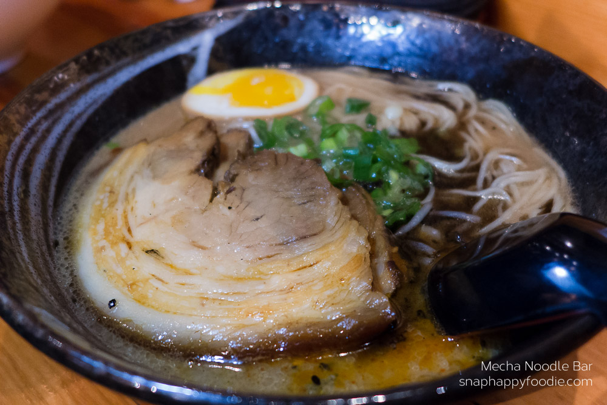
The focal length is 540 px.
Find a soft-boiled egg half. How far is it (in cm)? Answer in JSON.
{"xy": [250, 94], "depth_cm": 21.6}
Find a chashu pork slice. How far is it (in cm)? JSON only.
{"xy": [227, 252], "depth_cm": 14.6}
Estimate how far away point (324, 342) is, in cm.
13.6
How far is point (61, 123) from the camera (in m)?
0.18
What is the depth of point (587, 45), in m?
0.23
